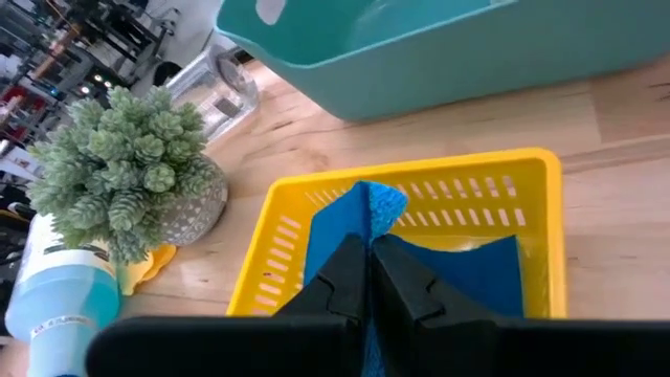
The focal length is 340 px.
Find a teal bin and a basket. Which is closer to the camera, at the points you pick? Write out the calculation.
Teal bin: at (384, 58), depth ~ 19.6 cm
Basket: at (485, 195), depth ~ 15.2 cm
Comparison: 15.2 < 19.6
Answer: basket
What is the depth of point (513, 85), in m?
0.201
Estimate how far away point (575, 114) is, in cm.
18.4
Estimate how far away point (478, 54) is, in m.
0.181
